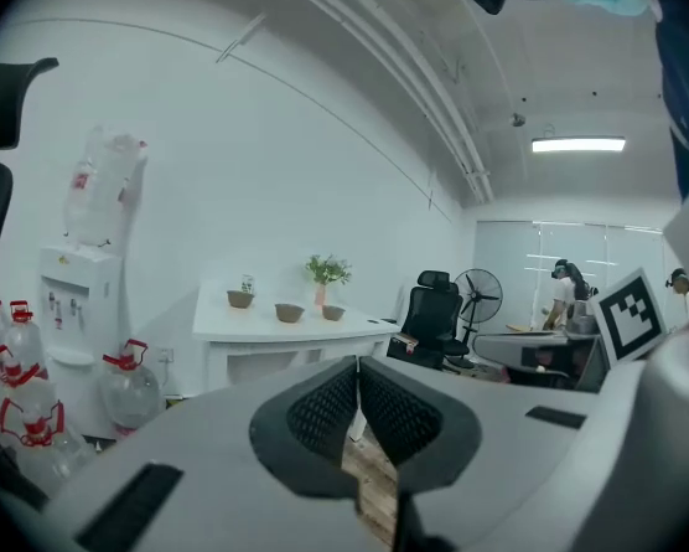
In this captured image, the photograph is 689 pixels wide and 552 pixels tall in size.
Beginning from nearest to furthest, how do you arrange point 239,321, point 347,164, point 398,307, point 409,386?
point 409,386 < point 239,321 < point 347,164 < point 398,307

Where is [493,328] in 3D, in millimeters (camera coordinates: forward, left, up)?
(2553, -2470, -915)

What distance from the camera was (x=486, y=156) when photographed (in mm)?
2390

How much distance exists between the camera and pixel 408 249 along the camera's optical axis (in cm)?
200.5

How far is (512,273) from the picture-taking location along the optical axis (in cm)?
249.7

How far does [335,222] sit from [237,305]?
35.46 inches

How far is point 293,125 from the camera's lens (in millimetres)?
1008

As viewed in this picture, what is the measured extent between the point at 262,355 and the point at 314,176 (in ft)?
4.054

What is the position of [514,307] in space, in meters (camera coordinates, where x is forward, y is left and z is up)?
(2.394, -2.789, -0.564)

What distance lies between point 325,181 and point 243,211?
0.609 meters

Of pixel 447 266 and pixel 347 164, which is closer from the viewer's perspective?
pixel 347 164

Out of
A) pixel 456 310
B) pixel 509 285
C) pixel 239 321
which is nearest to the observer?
pixel 239 321

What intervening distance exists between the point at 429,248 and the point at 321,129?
6.315 feet

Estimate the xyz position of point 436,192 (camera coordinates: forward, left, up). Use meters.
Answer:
(2.376, -1.342, 1.205)

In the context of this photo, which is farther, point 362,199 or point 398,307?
point 398,307

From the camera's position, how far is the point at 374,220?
160.6 centimetres

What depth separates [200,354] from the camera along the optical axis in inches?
34.38

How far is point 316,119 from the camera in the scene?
1.101m

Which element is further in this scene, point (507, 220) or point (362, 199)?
point (507, 220)

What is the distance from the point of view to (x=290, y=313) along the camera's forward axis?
0.674 m

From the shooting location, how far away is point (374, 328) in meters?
0.860

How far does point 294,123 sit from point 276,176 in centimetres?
42.2

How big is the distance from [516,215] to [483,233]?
2.311ft
